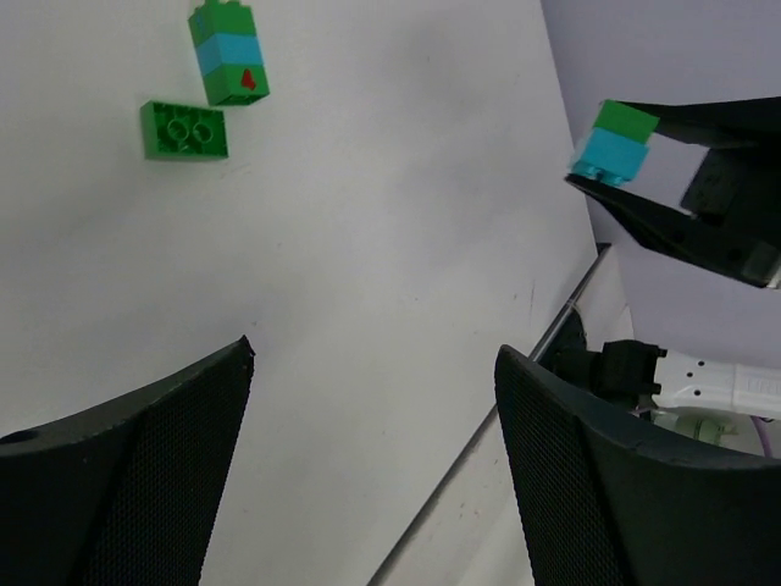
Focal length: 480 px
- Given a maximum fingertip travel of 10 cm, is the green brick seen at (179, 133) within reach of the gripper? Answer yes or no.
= no
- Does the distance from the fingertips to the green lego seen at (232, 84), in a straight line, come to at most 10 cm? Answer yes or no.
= no
